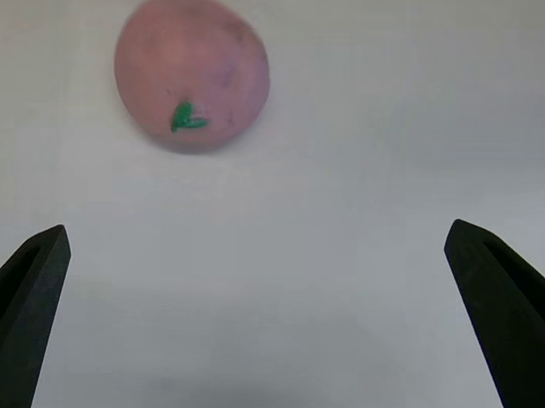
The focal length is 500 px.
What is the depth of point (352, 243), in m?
0.28
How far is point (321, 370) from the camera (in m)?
0.29
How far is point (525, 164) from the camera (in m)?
0.29
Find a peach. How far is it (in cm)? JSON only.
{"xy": [191, 73], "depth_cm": 23.0}
